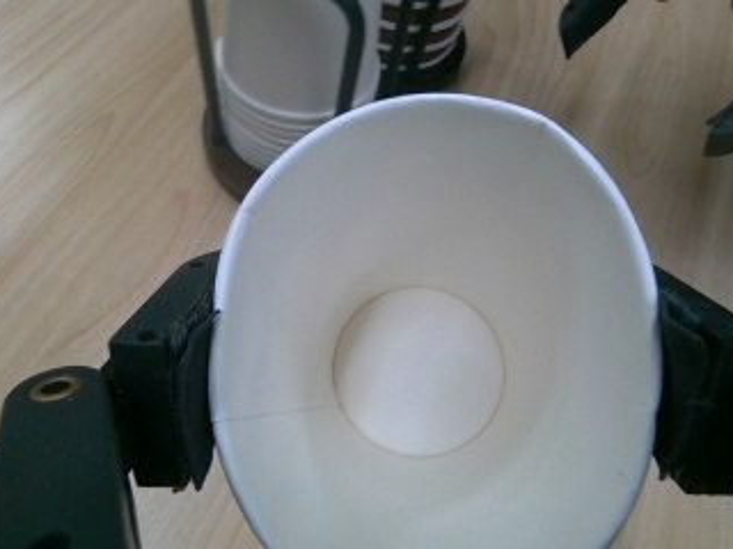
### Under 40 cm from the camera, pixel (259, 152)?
Yes

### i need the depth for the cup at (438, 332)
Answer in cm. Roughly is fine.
It's roughly 12 cm from the lens.

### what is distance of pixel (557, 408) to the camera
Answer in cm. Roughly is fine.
Approximately 9 cm.

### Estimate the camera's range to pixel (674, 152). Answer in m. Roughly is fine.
Somewhere near 0.32 m.

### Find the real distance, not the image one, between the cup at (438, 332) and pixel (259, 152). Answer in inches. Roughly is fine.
Somewhere around 6 in.

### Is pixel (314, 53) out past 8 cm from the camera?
Yes

